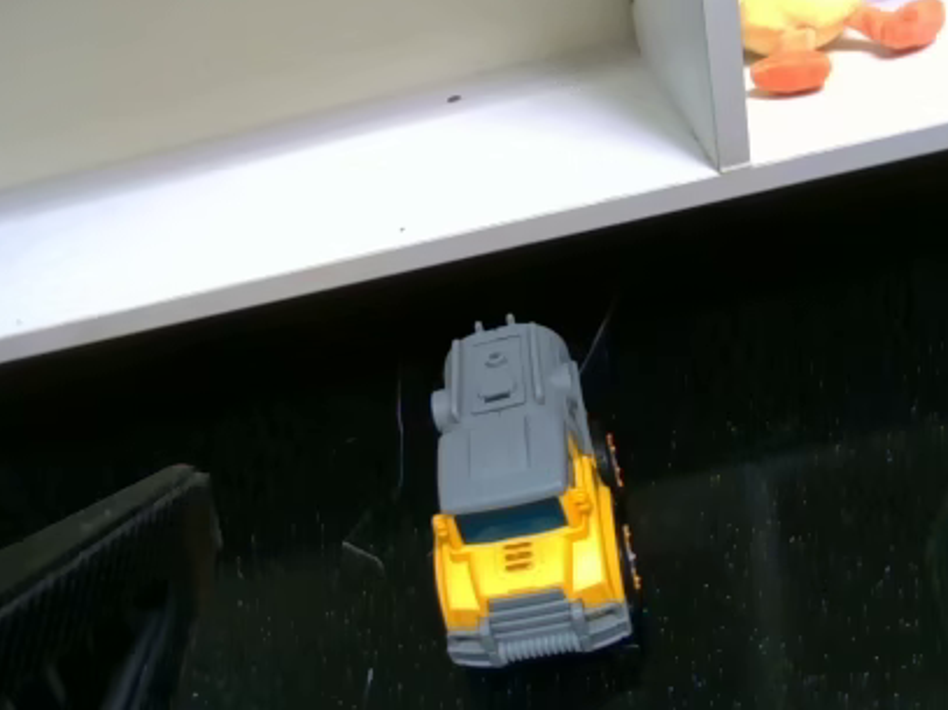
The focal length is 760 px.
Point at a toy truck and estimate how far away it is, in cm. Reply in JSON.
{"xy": [536, 578], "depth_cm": 21.6}
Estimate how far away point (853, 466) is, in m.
0.285
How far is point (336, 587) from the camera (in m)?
0.288
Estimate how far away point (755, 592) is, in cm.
25.2
